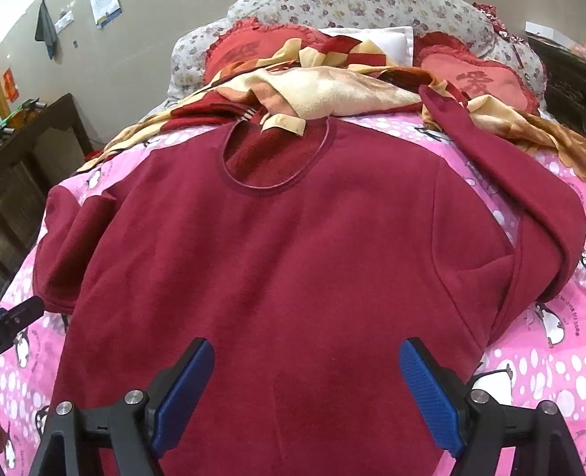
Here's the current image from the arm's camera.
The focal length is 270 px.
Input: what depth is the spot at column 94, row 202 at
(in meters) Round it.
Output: 0.23 m.
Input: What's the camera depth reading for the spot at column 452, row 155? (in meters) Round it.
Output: 0.23 m.
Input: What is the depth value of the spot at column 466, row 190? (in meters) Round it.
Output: 0.20 m.
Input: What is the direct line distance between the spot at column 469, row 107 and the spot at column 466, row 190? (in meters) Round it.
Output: 0.25 m.
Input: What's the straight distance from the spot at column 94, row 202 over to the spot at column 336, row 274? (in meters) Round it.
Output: 0.25 m.
